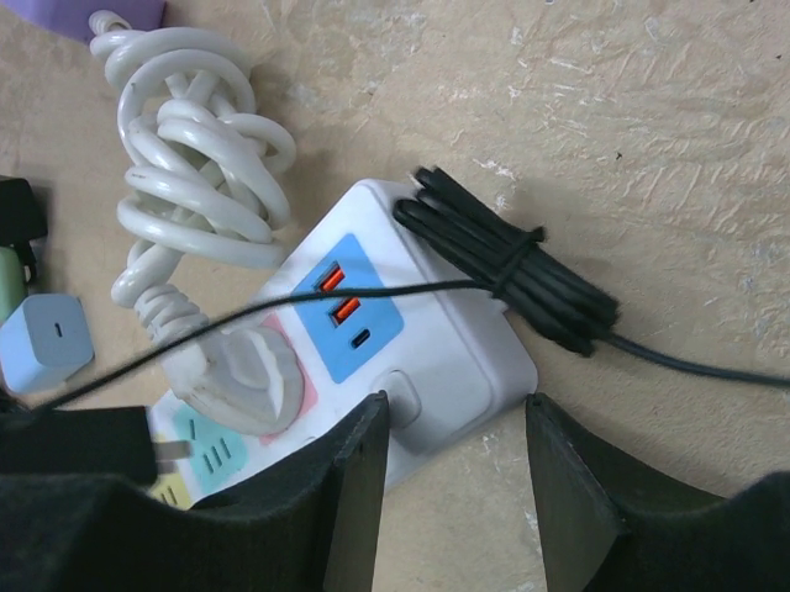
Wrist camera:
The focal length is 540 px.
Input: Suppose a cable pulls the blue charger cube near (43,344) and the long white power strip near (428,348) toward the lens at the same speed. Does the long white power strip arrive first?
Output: Yes.
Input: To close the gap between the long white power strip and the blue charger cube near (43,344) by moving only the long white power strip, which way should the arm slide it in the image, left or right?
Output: Left.
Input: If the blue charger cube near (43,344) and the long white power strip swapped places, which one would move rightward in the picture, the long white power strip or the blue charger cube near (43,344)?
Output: The blue charger cube.
